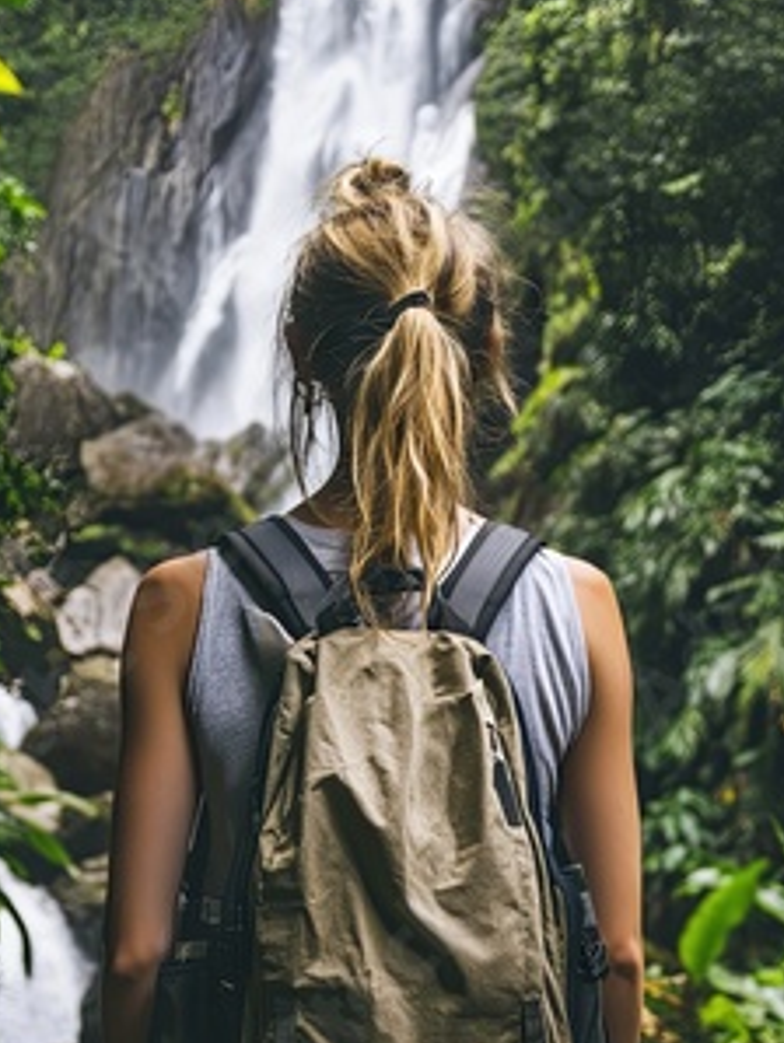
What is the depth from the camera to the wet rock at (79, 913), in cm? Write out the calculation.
Opposite edges: (100, 854), (94, 963)
Actual span parallel to the image plane ≈ 30.3 cm
Apparent span = √((100 - 94)² + (963 - 854)²) = 109 px
Focal length ≈ 2070 px
Depth = focal length × actual span / apparent span = 2070 × 30.3 / 109 = 575.4 cm
